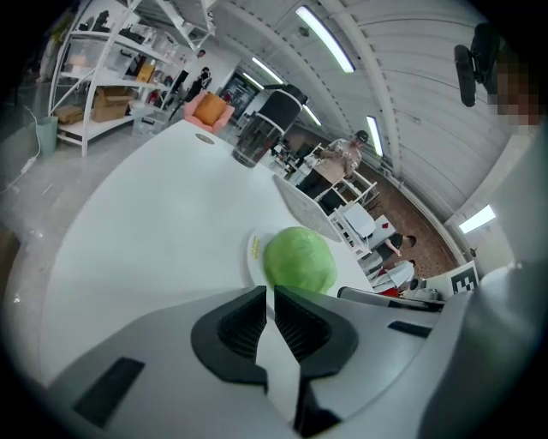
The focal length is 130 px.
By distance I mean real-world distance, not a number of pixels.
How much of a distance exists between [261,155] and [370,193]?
4335mm

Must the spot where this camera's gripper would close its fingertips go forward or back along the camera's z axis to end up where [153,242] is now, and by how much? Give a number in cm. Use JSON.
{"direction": "back", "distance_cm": 2.3}

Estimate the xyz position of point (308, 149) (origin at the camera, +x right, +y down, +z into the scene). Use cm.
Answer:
(152.5, -298.6, 499.3)

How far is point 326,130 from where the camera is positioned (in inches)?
181.29

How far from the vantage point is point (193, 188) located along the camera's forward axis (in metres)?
0.162

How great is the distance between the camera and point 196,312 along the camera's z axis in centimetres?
7.7

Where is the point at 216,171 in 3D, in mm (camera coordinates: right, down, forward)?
(-108, -92, 229)

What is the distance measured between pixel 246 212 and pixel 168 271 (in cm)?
14.3

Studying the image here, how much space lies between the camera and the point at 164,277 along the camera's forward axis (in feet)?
0.255

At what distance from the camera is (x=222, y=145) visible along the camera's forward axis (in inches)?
13.66

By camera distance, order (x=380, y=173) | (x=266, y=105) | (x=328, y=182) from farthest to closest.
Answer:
(x=380, y=173) > (x=328, y=182) > (x=266, y=105)

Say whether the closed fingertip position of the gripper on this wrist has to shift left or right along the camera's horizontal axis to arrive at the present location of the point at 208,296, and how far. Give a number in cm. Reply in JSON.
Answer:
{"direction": "left", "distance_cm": 6.1}

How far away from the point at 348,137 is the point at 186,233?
5.260 meters

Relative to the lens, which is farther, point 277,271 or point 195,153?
point 195,153

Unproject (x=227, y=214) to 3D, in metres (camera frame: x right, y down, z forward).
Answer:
(-0.063, -0.007, 0.175)

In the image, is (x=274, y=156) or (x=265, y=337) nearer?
(x=265, y=337)

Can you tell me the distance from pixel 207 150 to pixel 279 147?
3.802 m

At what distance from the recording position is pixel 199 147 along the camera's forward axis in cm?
24.8

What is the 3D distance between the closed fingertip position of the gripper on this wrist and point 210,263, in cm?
6.8

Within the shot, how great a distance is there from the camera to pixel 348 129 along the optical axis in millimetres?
3426

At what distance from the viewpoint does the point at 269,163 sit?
11.762 feet

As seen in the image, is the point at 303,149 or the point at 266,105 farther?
the point at 303,149

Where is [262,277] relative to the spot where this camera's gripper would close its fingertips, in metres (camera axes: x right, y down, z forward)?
(-0.019, 0.007, 0.020)

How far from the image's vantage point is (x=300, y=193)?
1.998 ft

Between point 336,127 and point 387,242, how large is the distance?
4.258 metres

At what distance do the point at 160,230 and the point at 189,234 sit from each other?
0.028 meters

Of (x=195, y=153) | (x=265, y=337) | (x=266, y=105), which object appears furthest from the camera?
(x=266, y=105)
